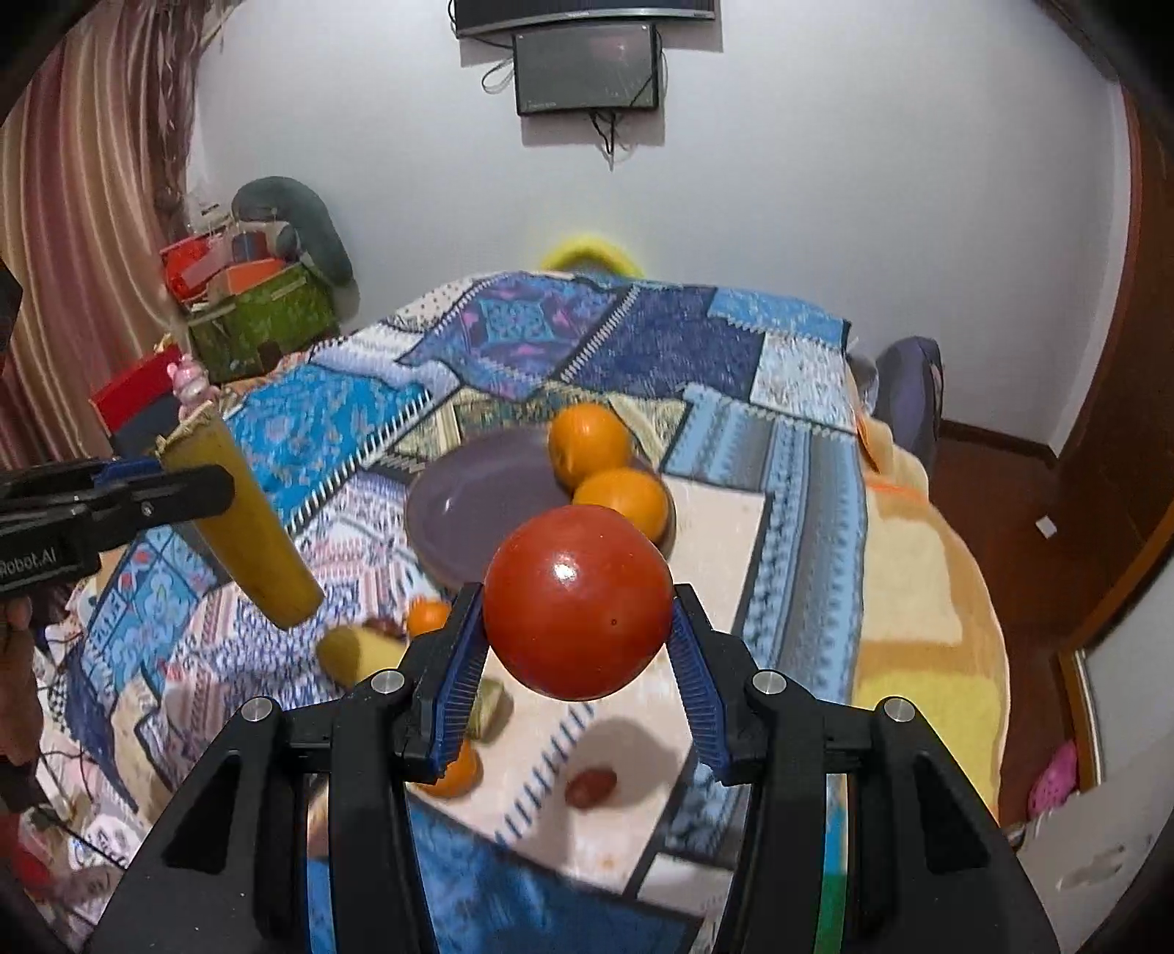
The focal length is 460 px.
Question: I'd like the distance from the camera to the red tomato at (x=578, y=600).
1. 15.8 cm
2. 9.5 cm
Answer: 2

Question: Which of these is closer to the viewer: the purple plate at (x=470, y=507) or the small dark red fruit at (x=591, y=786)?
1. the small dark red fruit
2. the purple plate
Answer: 1

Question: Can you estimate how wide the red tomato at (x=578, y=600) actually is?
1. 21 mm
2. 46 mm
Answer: 2

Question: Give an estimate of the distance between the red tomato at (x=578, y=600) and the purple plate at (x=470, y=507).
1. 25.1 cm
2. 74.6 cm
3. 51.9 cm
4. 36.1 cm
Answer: 1

